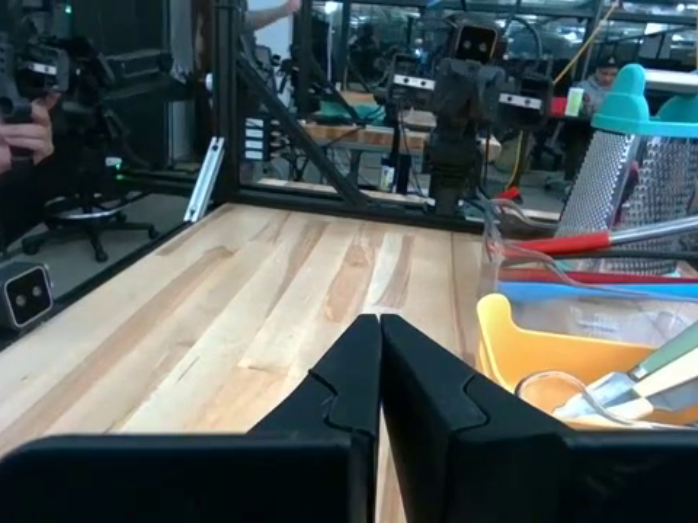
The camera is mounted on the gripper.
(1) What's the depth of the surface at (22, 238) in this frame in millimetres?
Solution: 2820 mm
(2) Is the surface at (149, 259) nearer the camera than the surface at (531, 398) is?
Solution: no
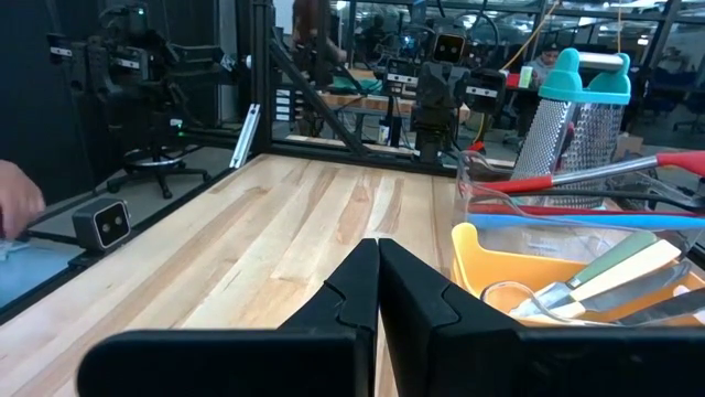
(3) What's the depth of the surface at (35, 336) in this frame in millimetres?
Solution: 298 mm
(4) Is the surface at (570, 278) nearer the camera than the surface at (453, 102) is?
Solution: yes
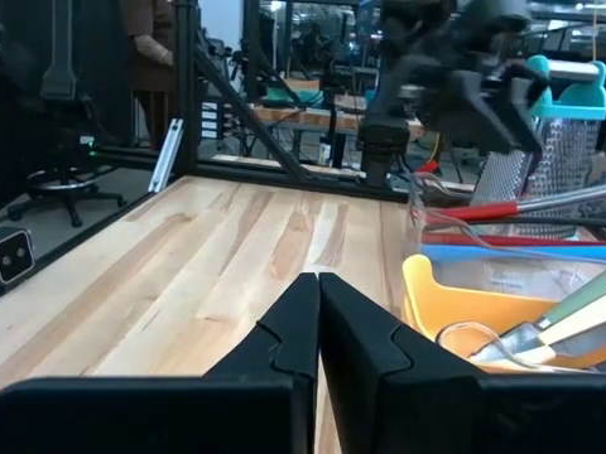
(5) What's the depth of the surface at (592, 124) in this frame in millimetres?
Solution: 554 mm
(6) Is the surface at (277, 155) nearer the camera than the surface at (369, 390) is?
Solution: no
